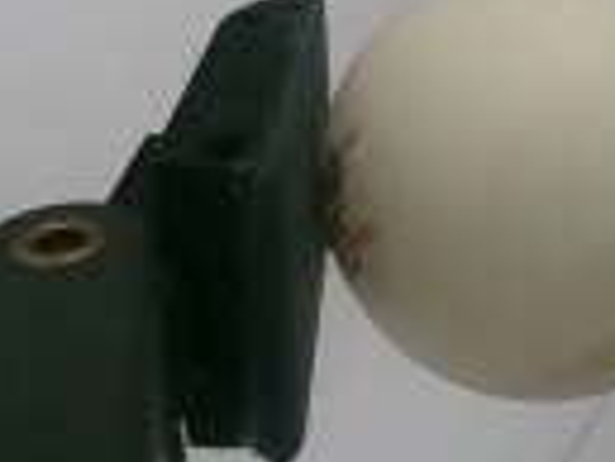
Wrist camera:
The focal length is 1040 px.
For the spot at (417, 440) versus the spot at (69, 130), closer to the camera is the spot at (417, 440).
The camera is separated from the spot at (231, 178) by 8 centimetres.
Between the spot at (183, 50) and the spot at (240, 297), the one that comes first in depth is the spot at (240, 297).
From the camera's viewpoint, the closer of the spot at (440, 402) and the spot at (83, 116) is the spot at (440, 402).
